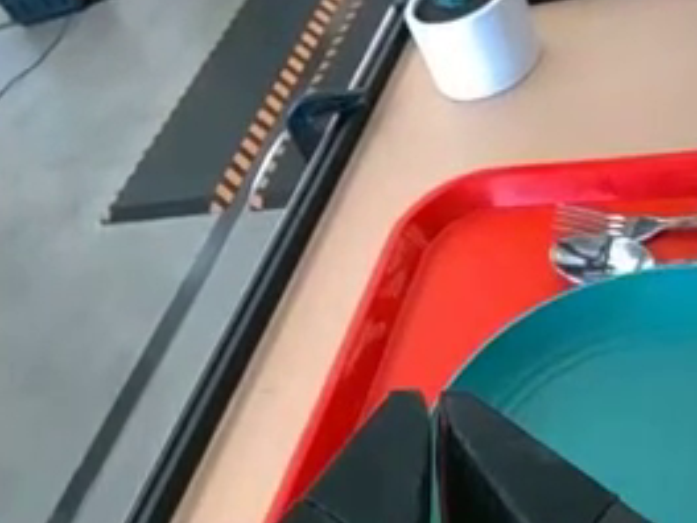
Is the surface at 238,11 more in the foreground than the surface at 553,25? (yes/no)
No.
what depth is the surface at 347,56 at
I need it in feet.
About 9.2 ft.
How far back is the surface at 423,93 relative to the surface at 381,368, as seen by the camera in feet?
About 0.7 ft.
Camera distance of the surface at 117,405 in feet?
About 7.2 ft.
